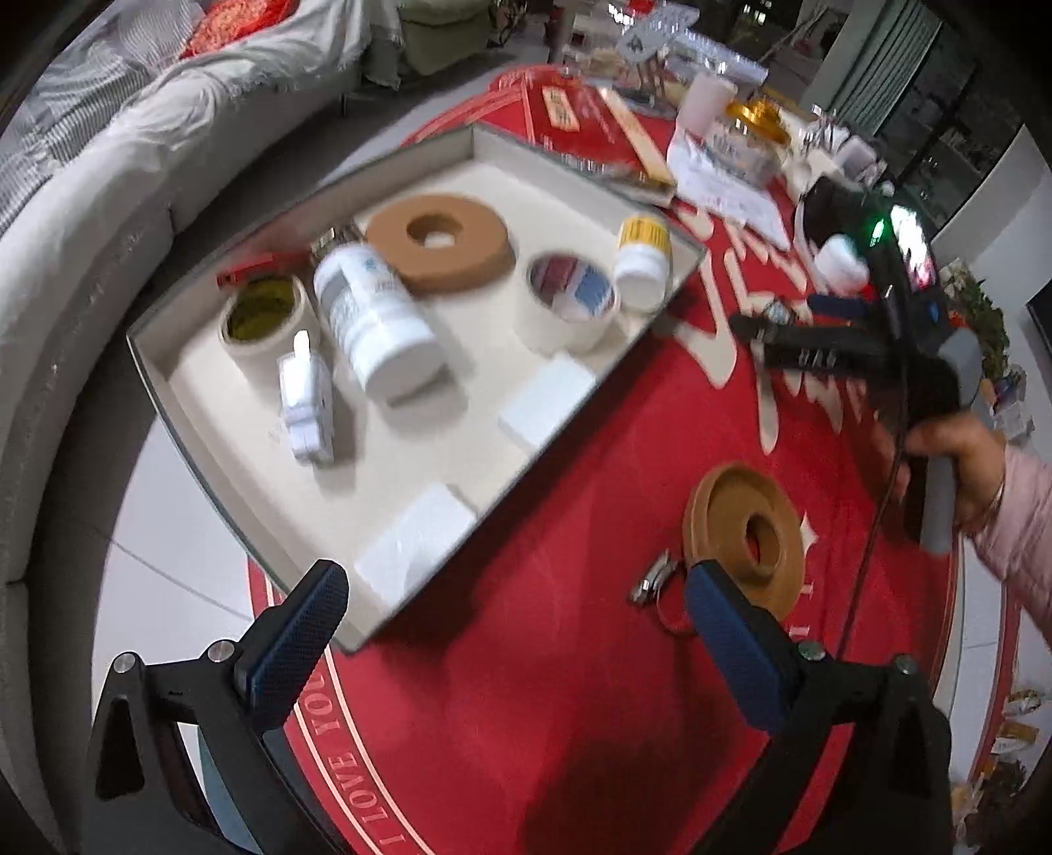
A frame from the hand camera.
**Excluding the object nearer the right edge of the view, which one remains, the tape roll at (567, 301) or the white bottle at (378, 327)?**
The white bottle.

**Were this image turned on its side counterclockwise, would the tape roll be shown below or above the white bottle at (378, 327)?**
Above.

